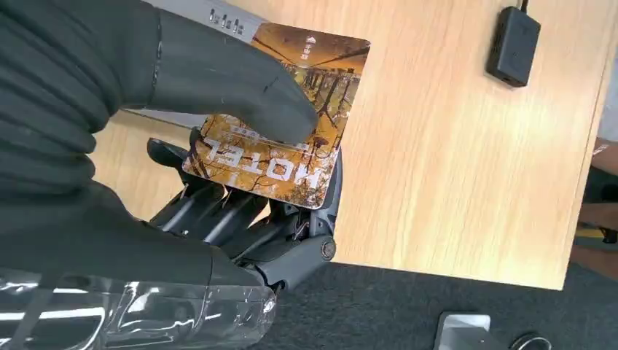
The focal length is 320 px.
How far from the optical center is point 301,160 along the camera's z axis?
11.7 cm

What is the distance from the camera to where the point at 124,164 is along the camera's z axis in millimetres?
204

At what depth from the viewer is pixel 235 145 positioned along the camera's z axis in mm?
122

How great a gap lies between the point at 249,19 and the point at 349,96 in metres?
0.138

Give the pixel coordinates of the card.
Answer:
[280, 170]

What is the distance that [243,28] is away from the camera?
0.722 feet

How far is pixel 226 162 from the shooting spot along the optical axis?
4.72 inches

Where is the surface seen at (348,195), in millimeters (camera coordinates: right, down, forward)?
(35, 16, 282)

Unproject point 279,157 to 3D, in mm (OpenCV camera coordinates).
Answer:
(-11, -7, 118)

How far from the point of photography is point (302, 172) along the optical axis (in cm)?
11.6

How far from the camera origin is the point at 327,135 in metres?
0.119

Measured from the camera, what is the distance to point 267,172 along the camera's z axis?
0.118 meters
